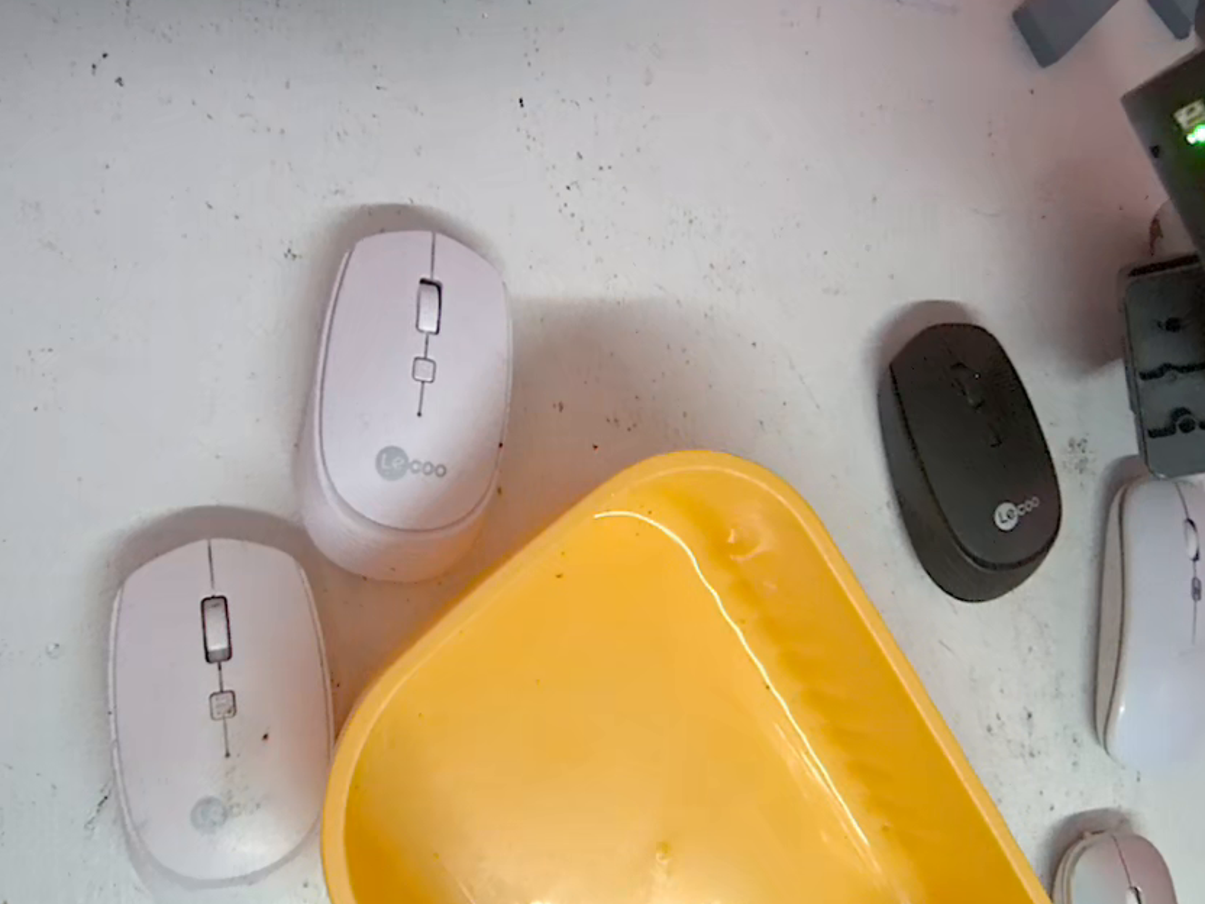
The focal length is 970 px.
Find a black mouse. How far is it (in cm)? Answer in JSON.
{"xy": [969, 455], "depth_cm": 35.4}
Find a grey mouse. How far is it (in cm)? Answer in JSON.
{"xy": [1114, 890], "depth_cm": 38.6}
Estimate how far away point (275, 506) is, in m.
0.297
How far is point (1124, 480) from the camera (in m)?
0.412
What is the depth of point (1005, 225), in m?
0.392
